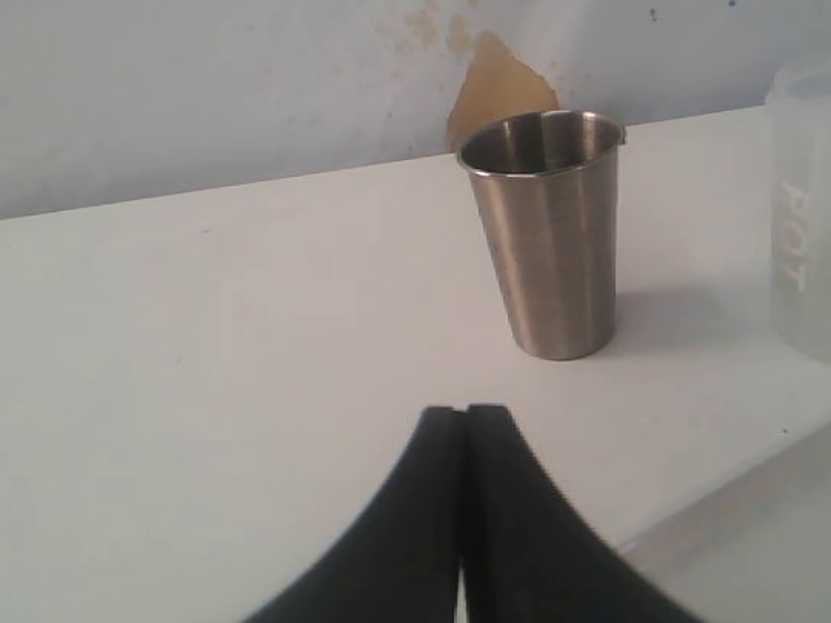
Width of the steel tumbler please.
Around 7.1 centimeters.
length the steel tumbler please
Around 14.1 centimeters.
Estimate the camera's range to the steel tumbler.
Around 38.9 centimeters.
